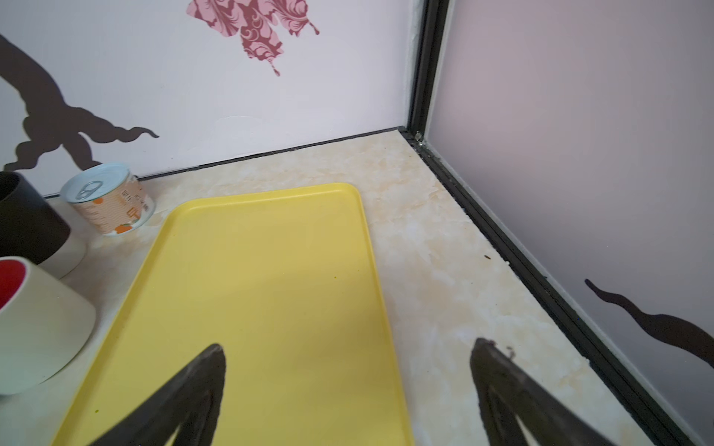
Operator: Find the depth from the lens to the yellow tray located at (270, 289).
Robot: 10.8 inches
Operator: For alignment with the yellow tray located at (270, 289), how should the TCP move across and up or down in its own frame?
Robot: left 3.2 inches, then down 4.2 inches
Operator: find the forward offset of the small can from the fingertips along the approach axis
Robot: 9.0 inches
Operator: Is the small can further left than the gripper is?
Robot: yes
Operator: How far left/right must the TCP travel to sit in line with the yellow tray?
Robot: left 3.2 inches
